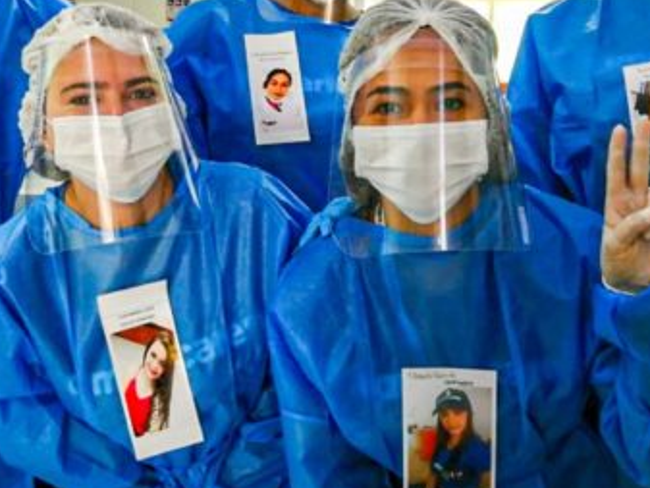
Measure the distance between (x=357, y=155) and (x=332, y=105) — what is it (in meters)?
0.51

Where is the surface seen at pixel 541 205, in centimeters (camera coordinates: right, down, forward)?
(33, -6, 135)

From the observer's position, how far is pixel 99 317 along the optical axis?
1.35 m

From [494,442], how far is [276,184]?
538 mm

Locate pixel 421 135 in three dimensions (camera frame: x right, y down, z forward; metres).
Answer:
(0.14, -0.15, 1.26)

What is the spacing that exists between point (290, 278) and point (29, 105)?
492mm

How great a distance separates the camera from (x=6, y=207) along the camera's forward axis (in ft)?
5.40

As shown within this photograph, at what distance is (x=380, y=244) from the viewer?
1311 mm

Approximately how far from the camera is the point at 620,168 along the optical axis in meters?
1.12

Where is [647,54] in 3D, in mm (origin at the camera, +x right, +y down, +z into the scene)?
(501, -294, 1373)

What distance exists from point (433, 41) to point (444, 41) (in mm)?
17

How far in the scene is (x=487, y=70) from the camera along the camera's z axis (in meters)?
1.30

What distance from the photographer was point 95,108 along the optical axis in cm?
131

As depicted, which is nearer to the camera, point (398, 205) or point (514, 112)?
point (398, 205)

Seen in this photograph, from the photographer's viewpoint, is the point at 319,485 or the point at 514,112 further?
the point at 514,112

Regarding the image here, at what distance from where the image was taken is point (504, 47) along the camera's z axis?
1.60 m

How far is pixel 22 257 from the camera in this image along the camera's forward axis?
1356mm

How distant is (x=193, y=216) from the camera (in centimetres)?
138

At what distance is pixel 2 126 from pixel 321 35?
25.6 inches

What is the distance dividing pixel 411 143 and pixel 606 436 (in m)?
0.51
